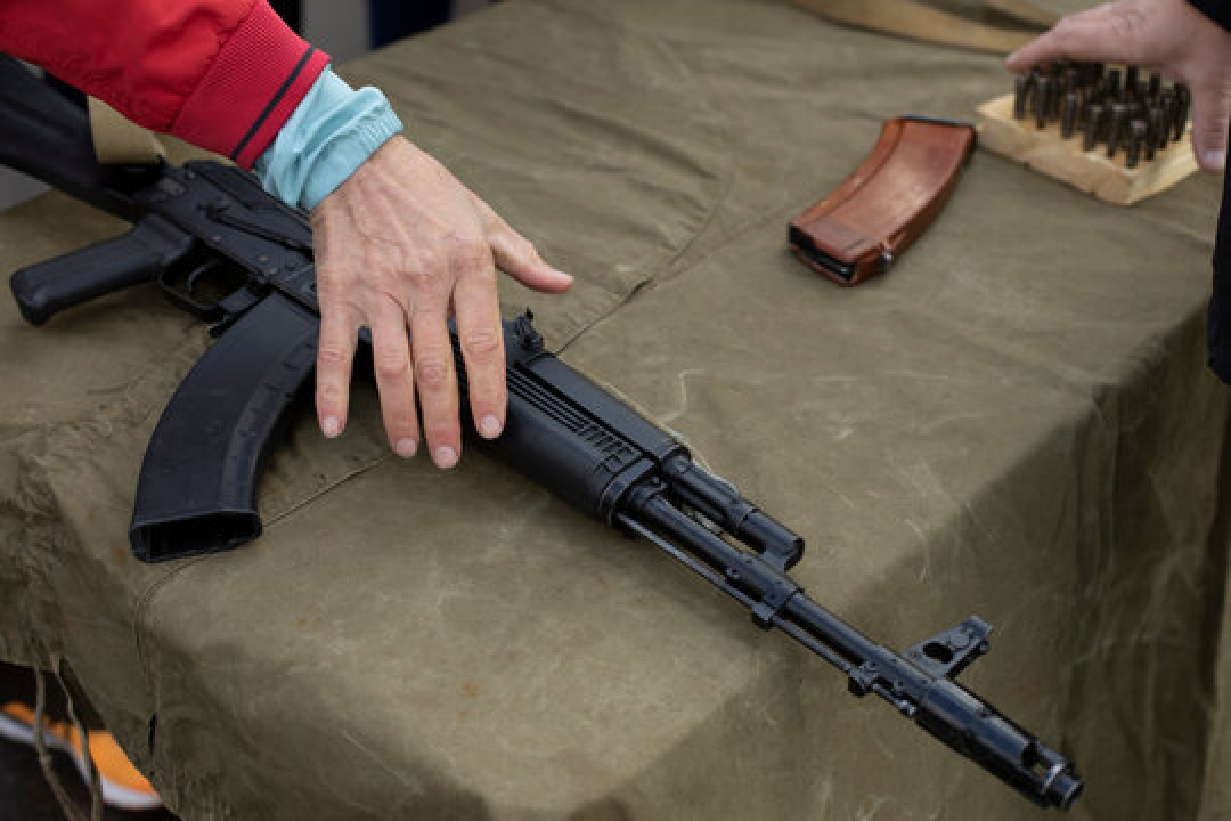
which is deeper the wooden plank or the curved magazine located at [222, 434]
Format: JSON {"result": "wooden plank"}
Set the gripper width for the curved magazine located at [222, 434]: how wide is it? Give it in m. Format: JSON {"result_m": 0.07}
How far should the jaws open to grab the brown rifle magazine located at [883, 199]? Give it in m. Format: JSON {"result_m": 0.07}
I'd like the real length of the wooden plank, please. Give it in m. Format: JSON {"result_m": 0.16}
What's the physical length of the pile of cartridges? Give it in m. Format: JSON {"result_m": 0.13}
Between the wooden plank located at [1081, 160] and the curved magazine located at [222, 434], what's the distance? Give it in m. Format: JSON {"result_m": 0.69}
